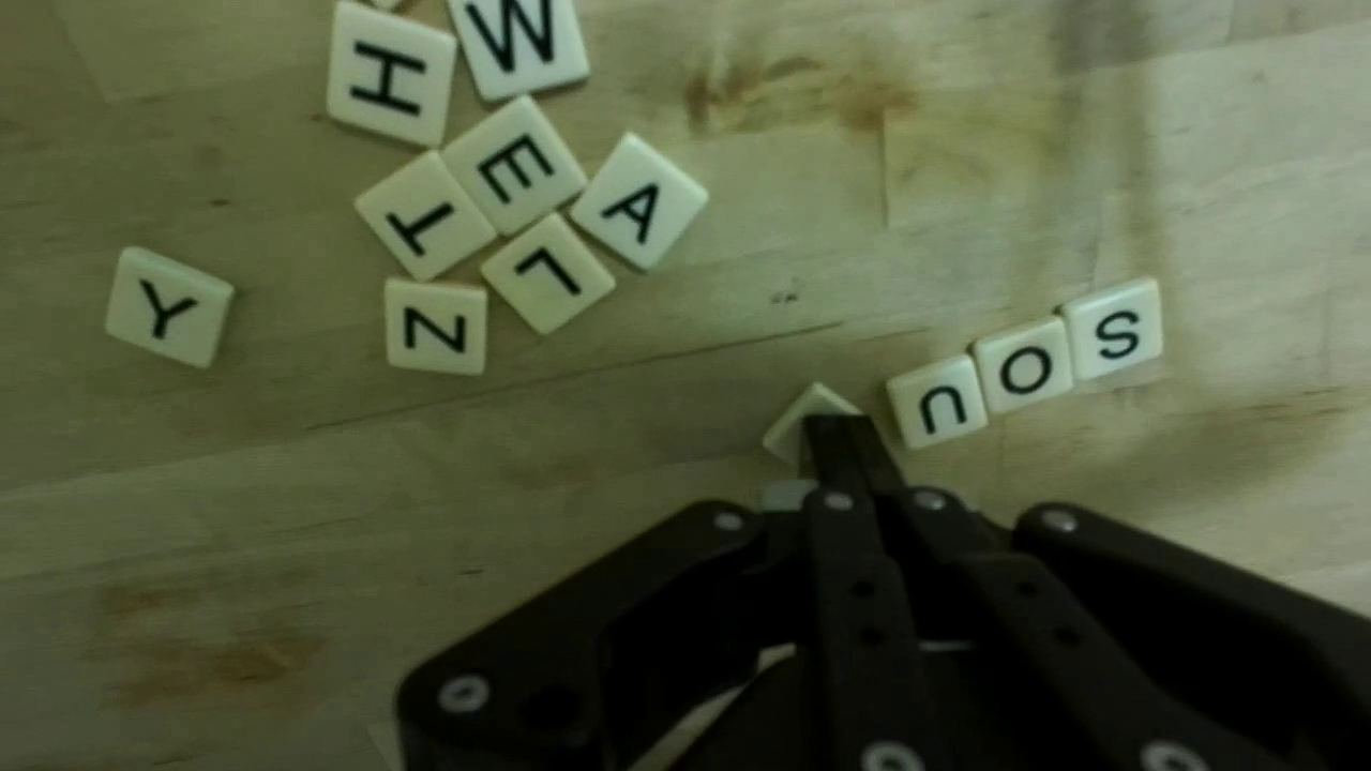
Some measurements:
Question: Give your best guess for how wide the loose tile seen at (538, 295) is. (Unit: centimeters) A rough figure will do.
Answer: 2 cm.

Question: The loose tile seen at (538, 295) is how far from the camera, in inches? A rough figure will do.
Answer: 6 in.

